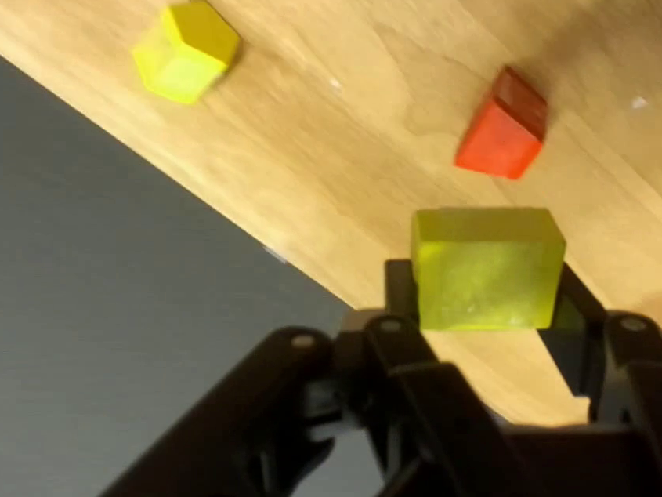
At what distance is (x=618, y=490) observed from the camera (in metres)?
0.079

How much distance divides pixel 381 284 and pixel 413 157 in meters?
0.116

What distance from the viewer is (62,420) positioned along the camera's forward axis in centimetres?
61.2

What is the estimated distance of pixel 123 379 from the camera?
63.2 centimetres

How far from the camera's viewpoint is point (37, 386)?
24.00 inches

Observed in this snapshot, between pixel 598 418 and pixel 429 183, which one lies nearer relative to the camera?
pixel 598 418

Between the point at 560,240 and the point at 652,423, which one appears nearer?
the point at 652,423

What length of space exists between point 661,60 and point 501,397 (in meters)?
0.301

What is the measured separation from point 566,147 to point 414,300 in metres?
0.196

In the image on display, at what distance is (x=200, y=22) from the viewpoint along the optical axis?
303mm

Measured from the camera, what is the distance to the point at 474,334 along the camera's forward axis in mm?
424

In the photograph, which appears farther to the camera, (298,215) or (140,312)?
(140,312)

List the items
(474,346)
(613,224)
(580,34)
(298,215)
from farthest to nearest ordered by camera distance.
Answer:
(474,346) > (298,215) > (613,224) > (580,34)

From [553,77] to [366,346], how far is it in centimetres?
21.1

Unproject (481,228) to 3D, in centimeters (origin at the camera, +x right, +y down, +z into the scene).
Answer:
(4.0, -0.5, 15.0)

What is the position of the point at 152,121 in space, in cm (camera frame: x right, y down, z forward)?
(-11.4, -8.2, 38.2)

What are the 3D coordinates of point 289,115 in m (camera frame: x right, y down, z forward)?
(-0.024, -0.078, 0.343)

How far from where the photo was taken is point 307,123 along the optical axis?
0.343 m

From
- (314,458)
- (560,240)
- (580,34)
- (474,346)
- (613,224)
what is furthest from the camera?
(474,346)

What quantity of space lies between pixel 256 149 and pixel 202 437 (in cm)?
29.4

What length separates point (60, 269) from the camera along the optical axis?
2.037 ft

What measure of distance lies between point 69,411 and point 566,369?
59.1 cm

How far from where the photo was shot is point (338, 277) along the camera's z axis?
42.6 centimetres
